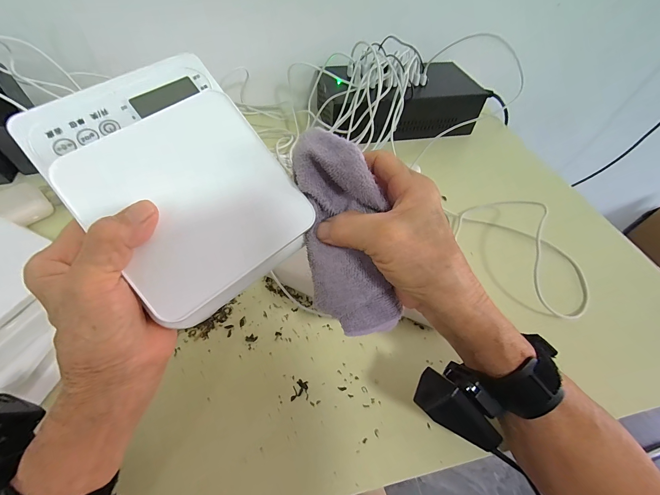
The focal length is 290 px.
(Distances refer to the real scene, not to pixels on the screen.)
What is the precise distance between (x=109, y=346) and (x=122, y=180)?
0.331 ft

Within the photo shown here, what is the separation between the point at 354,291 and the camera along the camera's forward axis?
217 millimetres

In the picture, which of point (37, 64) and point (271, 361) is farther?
point (37, 64)

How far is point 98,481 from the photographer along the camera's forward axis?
17.8cm

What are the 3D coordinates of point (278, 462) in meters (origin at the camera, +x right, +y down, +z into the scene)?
(-0.042, 0.174, 0.238)

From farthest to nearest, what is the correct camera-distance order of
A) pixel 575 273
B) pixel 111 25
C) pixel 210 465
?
pixel 111 25
pixel 575 273
pixel 210 465

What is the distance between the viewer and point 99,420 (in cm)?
16.8

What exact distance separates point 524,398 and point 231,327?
0.26 meters

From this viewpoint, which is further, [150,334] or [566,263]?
[566,263]

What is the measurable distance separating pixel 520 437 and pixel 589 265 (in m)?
0.37

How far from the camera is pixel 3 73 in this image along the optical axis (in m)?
0.37

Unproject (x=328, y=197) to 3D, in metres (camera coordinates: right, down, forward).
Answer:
(-0.001, -0.037, 0.219)

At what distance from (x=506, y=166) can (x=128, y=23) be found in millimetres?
742

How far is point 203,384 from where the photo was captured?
0.27m

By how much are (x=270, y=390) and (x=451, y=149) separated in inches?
21.83

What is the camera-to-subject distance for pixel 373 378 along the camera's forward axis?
0.917 ft

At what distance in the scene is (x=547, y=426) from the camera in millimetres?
202

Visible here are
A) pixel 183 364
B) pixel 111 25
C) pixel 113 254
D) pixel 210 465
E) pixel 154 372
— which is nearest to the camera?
pixel 113 254

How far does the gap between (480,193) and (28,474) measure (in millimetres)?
681

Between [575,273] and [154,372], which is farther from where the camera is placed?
[575,273]

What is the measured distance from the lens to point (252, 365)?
28.2 cm

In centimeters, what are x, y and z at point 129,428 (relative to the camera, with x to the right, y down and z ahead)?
(-12.9, 11.7, 18.9)

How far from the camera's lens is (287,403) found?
0.862 feet
